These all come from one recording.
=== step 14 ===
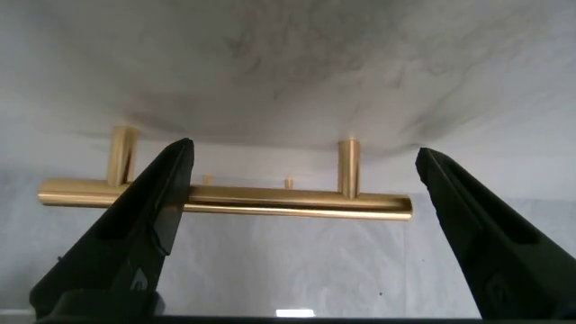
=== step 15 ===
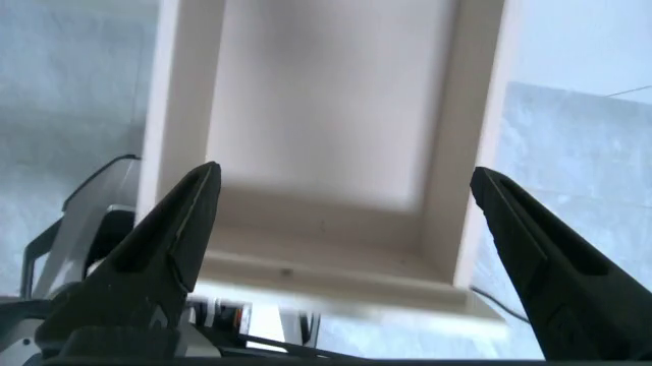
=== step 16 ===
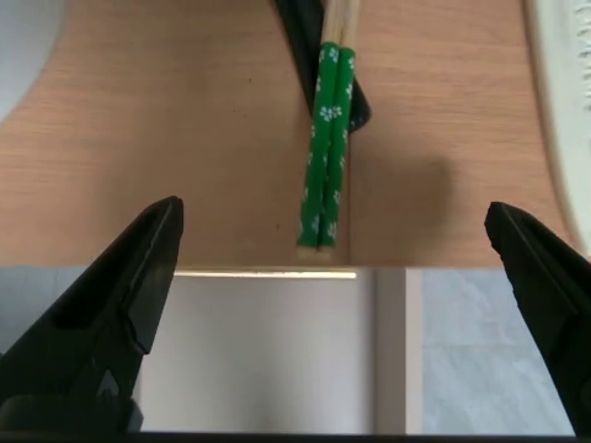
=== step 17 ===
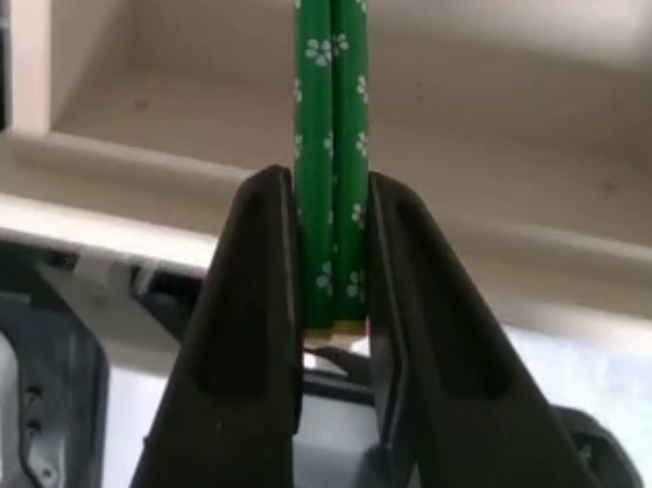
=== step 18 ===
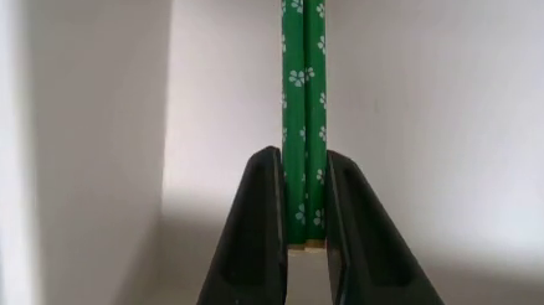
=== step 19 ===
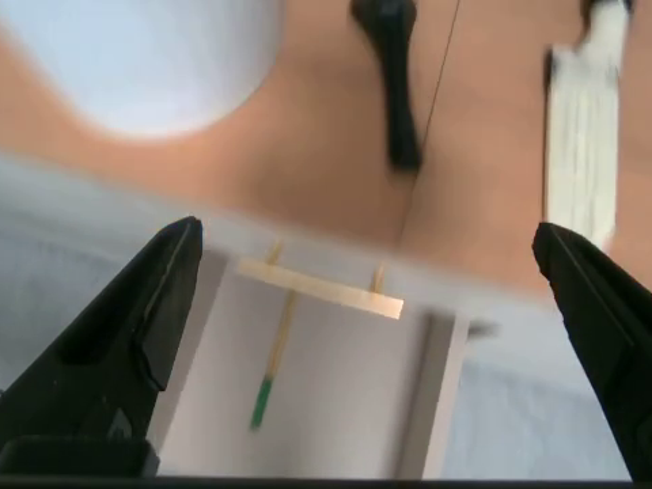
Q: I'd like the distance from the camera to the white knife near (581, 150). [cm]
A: 28.8
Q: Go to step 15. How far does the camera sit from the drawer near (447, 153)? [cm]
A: 41.7
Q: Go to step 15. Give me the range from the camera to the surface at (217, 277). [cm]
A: 31.0
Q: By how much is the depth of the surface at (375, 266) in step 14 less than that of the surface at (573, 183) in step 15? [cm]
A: 31.8
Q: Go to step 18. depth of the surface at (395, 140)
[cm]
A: 26.8
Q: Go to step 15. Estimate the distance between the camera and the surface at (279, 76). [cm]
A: 47.8
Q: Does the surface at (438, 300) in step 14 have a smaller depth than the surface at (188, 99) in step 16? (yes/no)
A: no
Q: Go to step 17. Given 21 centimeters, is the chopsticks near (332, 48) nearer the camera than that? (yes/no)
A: yes
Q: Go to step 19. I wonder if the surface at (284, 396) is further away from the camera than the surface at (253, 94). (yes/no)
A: yes
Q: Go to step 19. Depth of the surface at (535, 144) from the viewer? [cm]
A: 29.2
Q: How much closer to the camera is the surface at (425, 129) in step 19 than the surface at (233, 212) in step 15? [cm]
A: 18.0
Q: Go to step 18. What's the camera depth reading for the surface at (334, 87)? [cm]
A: 26.5
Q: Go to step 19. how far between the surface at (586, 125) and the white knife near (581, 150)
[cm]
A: 2.0
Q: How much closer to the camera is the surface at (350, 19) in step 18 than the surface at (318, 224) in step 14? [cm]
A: 26.3
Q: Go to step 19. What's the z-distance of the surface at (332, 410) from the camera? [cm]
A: 63.6
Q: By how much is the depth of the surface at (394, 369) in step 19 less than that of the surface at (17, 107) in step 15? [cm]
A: 18.1
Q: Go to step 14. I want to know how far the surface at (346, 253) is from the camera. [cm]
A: 51.9
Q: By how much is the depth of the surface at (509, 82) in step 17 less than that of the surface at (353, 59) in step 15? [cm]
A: 7.3
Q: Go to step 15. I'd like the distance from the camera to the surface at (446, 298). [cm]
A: 33.0
